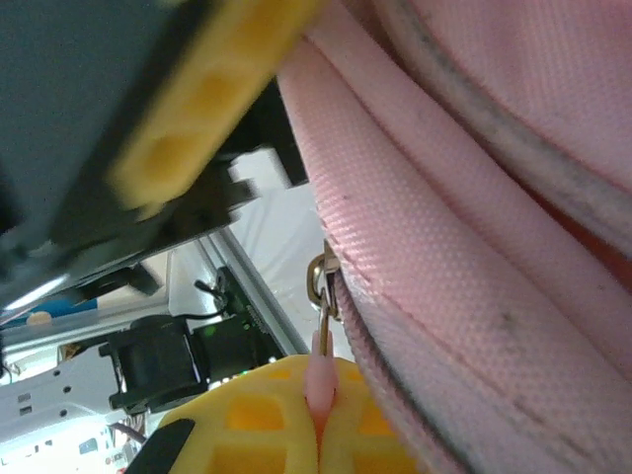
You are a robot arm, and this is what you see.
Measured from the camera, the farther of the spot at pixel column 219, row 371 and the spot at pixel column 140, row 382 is the spot at pixel column 219, row 371.
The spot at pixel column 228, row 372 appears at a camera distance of 41 cm.
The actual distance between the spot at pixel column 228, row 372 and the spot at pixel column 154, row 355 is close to 8 cm.
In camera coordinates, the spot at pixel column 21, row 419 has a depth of 31 cm.
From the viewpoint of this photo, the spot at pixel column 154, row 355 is 36 cm away.
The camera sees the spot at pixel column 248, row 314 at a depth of 44 cm.
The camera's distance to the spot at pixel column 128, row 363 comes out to 35 cm.
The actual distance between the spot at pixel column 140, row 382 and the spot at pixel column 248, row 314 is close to 13 cm.
